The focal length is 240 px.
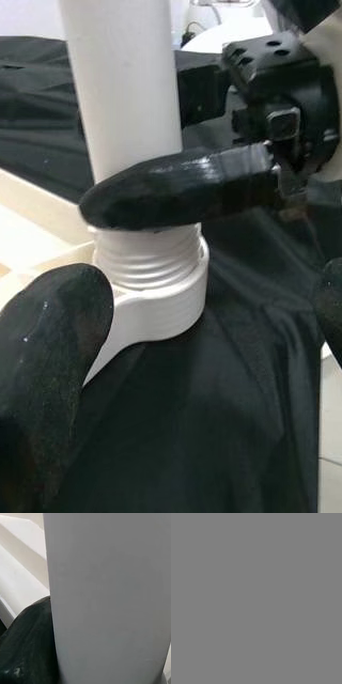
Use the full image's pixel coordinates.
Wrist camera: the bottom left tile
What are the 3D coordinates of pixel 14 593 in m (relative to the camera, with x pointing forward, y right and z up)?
(0.209, -0.059, 0.005)

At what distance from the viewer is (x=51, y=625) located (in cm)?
7.2

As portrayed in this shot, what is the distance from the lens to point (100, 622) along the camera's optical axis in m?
0.06

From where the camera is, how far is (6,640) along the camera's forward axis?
0.07m

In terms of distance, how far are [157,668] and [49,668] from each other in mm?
31

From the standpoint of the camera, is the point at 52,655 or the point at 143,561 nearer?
the point at 143,561

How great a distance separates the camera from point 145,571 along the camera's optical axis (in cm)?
5.3

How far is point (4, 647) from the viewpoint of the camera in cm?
6.5

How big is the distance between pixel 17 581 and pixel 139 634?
0.18 meters

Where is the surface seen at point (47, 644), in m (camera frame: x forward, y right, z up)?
(0.069, -0.010, -0.013)

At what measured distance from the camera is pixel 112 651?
0.203 feet

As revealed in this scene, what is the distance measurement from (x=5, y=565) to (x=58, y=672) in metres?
0.19

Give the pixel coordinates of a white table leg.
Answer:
(121, 575)

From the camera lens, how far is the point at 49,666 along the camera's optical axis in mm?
70

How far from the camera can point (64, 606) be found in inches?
2.42
